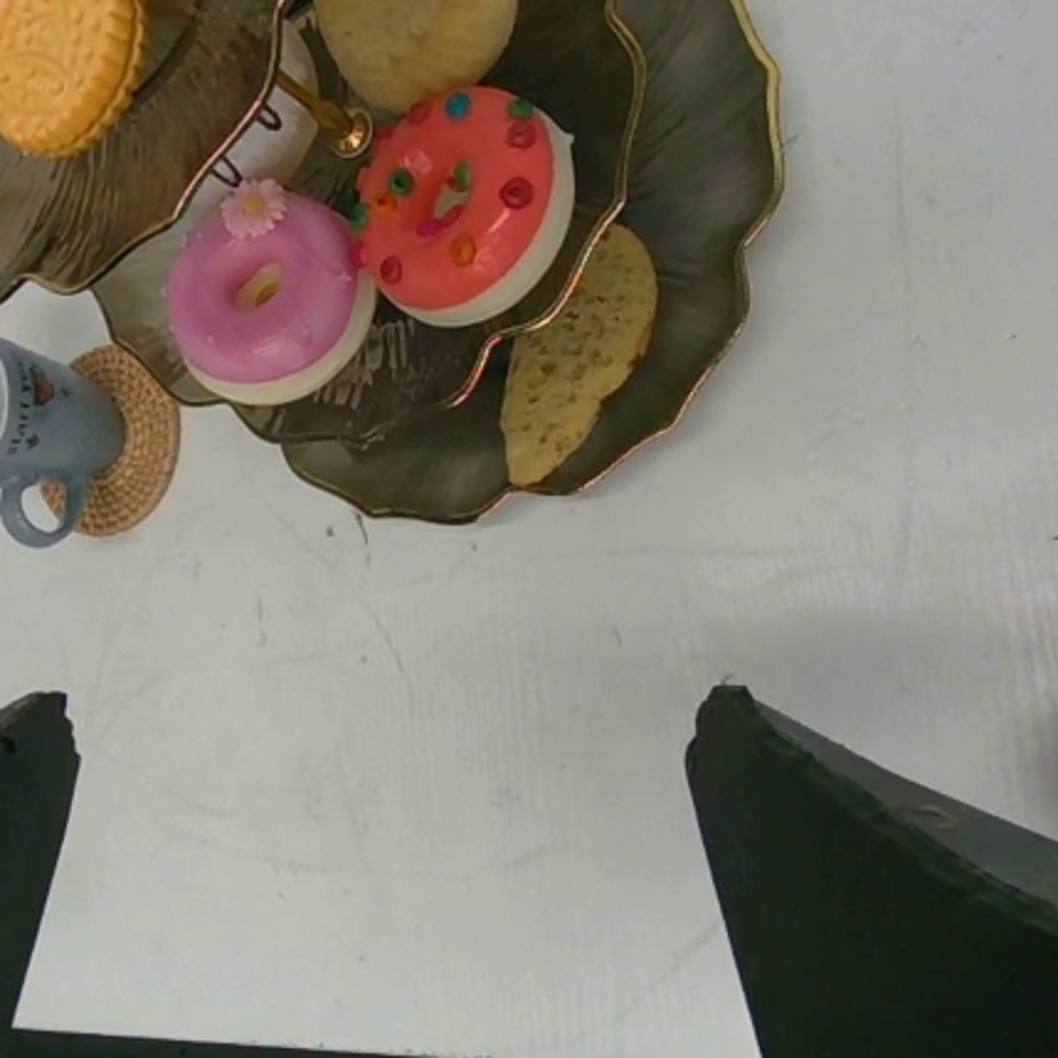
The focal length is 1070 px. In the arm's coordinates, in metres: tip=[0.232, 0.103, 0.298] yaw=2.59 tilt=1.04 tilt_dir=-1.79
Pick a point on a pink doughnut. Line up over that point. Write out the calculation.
Pink doughnut: at (274, 292)
Where the gripper would land: (749, 679)
Offset right in the picture ≈ -0.110 m
Offset up in the picture ≈ 0.120 m
Picture right, in the arm's axes = (cos(yaw), sin(yaw)) = (cos(2.59), sin(2.59)) = (-0.852, 0.524)
Picture up, in the arm's axes = (-sin(yaw), cos(yaw)) = (-0.524, -0.852)
Move = offset right · picture right + offset up · picture up = -0.110 · (-0.852, 0.524) + 0.120 · (-0.524, -0.852) = (0.031, -0.160) m
Target = tip + move = (0.232, 0.103) + (0.031, -0.160) = (0.263, -0.057) m
Length of the move = √(0.031² + (-0.160)²) = 0.163 m
Lined up before moving (within 0.02 m)? 0.163 ≥ 0.02, so no
